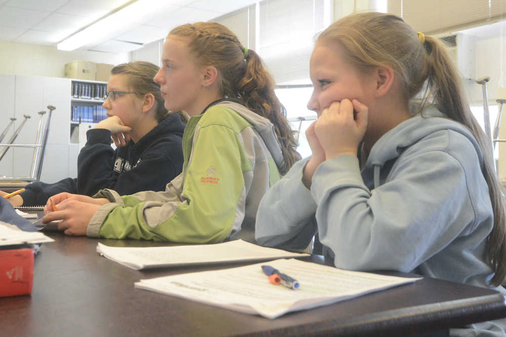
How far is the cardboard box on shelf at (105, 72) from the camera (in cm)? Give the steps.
Opposite edges: (104, 63), (104, 81)
Actual span across the line of sight ≈ 27.8 cm
Span in the image = 81 - 63 = 18 px
Focal length ≈ 510 px
Distance from the camera = focal length × actual span / span in the image = 510 × 27.8 / 18 = 787.7 cm
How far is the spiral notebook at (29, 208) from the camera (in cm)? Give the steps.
Opposite edges: (15, 208), (43, 208)
Actual span across the line of sight ≈ 8.8 cm
Span in the image = 43 - 15 = 28 px
Distance from the camera = focal length × actual span / span in the image = 510 × 8.8 / 28 = 160.3 cm
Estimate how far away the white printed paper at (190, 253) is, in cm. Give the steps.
Opposite edges: (105, 257), (307, 253)
Actual span across the line of sight ≈ 31.6 cm
Span in the image = √((307 - 105)² + (257 - 253)²) = 202 px
Distance from the camera = focal length × actual span / span in the image = 510 × 31.6 / 202 = 79.8 cm
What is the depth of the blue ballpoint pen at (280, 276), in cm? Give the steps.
Opposite edges: (261, 267), (298, 287)
Actual span across the line of sight ≈ 4.6 cm
Span in the image = √((298 - 261)² + (287 - 267)²) = 42 px
Distance from the camera = focal length × actual span / span in the image = 510 × 4.6 / 42 = 55.9 cm
